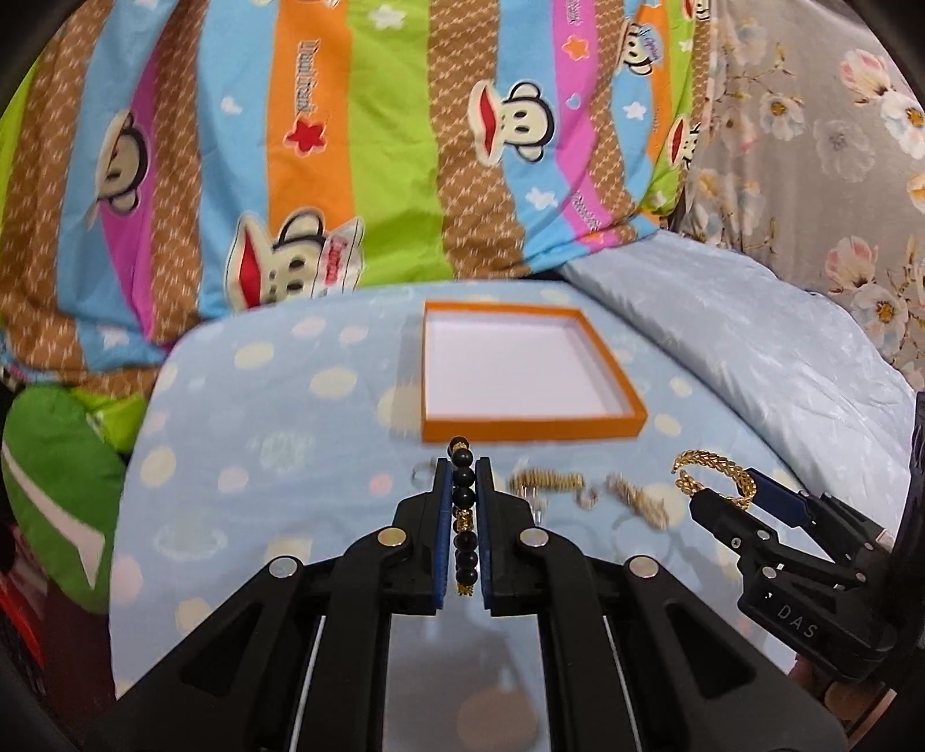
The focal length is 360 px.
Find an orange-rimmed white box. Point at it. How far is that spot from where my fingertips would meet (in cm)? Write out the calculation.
Where the fingertips would meet: pixel (461, 468), depth ≈ 13.1 cm
Orange-rimmed white box: pixel (509, 372), depth ≈ 37.9 cm
Forward = object depth - fingertip depth = 37.9 - 13.1 = 24.8 cm
Right of the fingertips ≈ 5.0 cm
Down from the fingertips ≈ -3.9 cm
Distance = √(forward² + right² + down²) = √(24.8² + 5.0² + (-3.9)²) = 25.6 cm
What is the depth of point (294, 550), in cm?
20.3
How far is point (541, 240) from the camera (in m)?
0.59
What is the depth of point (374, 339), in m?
0.40
